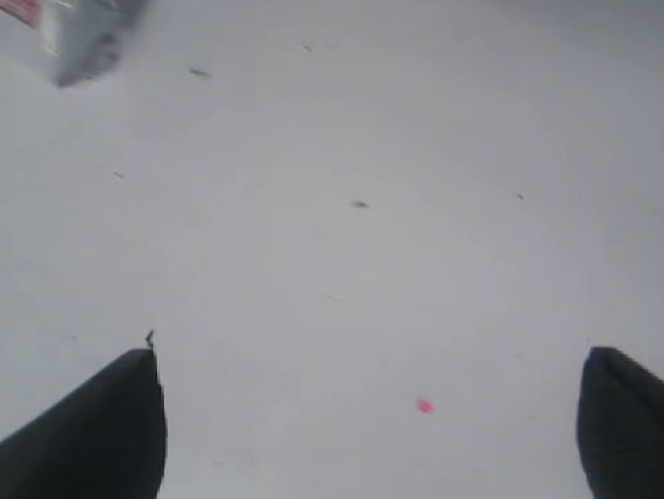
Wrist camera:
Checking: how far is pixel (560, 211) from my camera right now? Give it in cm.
approximately 24.2cm
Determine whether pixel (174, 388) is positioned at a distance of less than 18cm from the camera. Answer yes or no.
no
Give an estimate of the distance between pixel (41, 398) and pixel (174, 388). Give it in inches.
approximately 2.6in
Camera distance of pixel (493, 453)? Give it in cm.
approximately 27.8cm
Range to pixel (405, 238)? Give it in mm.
approximately 260mm
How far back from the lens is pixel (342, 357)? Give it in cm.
approximately 28.3cm
